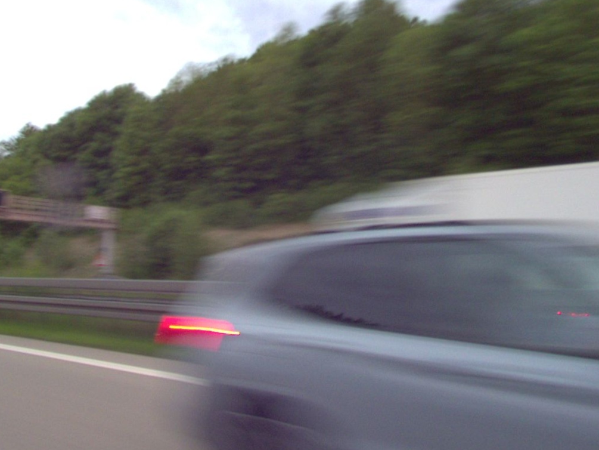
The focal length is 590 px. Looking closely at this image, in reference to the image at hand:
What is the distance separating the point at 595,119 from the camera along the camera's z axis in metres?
41.6

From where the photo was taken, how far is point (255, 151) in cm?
5585

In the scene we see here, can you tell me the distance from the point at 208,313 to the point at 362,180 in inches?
1899

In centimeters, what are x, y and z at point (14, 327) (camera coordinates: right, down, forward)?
(-649, 225, 1287)

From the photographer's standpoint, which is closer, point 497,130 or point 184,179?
point 497,130

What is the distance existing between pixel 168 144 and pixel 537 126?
37249 millimetres

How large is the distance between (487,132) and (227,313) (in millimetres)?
48249

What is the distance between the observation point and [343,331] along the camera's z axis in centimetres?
390

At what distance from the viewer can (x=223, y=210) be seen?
2318 inches

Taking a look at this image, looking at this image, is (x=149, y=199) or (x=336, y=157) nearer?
(x=336, y=157)

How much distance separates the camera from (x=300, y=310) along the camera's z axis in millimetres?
4715

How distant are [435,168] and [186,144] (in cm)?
2890

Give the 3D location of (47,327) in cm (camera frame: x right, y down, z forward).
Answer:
(-565, 223, 1276)

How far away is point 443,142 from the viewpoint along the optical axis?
47291 millimetres

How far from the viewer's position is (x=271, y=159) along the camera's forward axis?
65.2 metres

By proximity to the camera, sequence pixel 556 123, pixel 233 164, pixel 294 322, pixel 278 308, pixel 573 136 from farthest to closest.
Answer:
pixel 233 164 → pixel 573 136 → pixel 556 123 → pixel 278 308 → pixel 294 322

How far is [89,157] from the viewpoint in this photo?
7692 centimetres

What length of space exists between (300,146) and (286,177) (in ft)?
11.7

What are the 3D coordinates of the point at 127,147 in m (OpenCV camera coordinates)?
(-20.65, -9.15, 70.40)

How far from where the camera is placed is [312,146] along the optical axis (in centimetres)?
5424

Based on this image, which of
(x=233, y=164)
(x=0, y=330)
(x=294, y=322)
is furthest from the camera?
(x=233, y=164)

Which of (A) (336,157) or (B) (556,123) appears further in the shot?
(A) (336,157)

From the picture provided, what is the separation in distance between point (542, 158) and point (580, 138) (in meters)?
3.96
